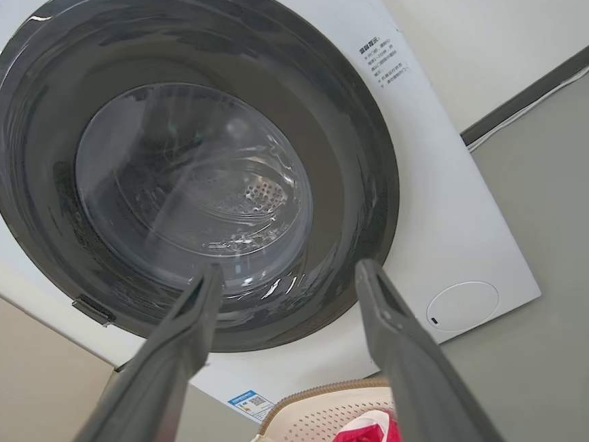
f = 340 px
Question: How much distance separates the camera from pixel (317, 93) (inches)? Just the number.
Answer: 13.5

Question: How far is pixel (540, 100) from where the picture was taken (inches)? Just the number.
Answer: 37.4

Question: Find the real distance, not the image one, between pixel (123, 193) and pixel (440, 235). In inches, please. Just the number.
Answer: 17.4

